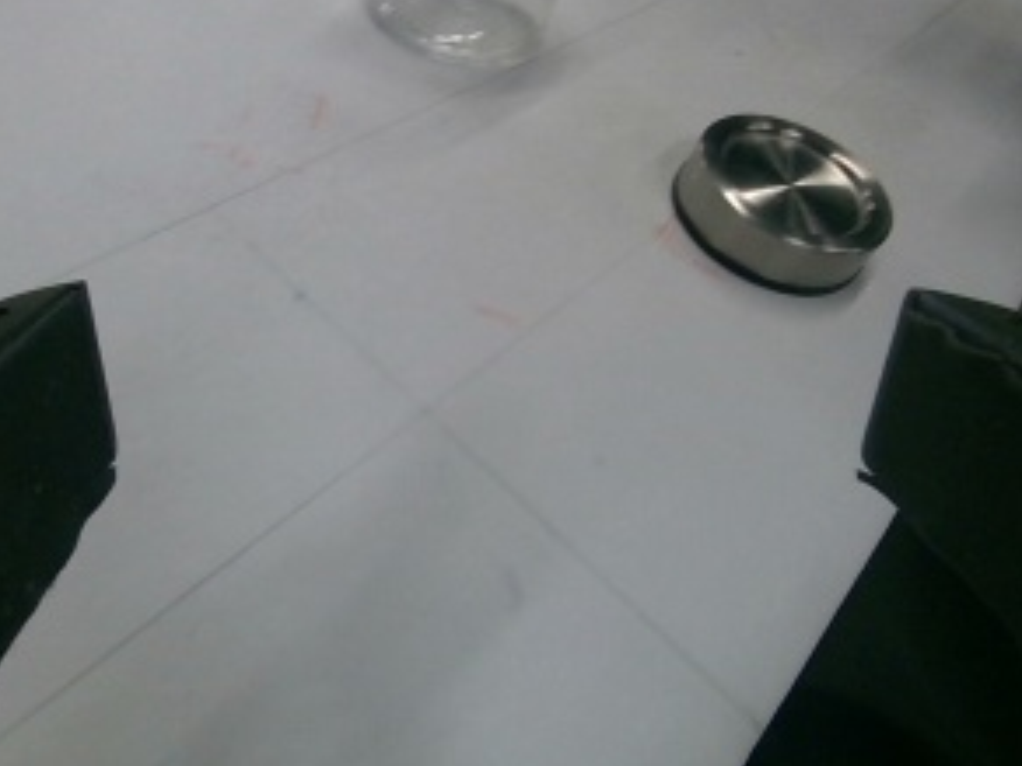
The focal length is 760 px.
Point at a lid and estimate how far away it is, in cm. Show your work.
Pixel: (782, 204)
Edges: (698, 147), (861, 261)
Size in the image = sqrt((861 - 698)^2 + (261 - 147)^2) = 199 px
Physical size: about 6.6 cm
Distance = focal length * physical size / size in the image = 760 * 6.6 / 199 = 25.2 cm
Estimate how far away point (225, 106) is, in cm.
25.5
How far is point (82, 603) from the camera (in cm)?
15.5
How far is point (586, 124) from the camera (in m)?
0.292
